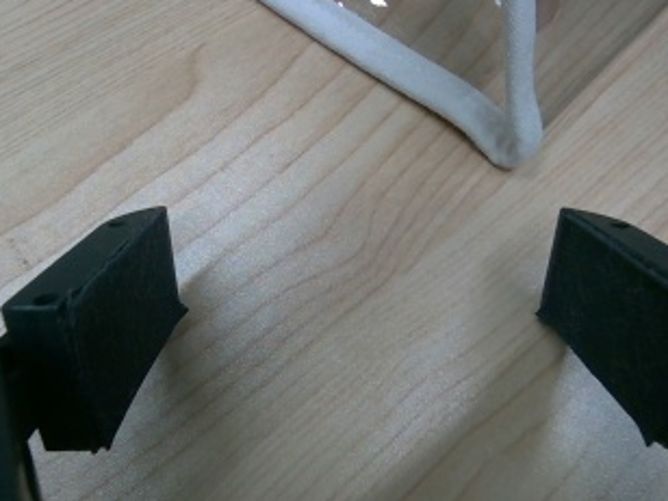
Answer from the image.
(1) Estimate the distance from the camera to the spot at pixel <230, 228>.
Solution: 11.3 cm.
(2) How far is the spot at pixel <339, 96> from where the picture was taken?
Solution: Somewhere near 13.0 cm.
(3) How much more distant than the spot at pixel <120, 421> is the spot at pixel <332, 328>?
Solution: 2.9 cm more distance.
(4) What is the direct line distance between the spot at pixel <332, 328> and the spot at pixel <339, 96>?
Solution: Roughly 6.5 cm.
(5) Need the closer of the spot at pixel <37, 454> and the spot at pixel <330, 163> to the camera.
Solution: Looks like the spot at pixel <37, 454>.
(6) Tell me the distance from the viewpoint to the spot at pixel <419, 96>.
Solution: Roughly 12.8 cm from the viewpoint.
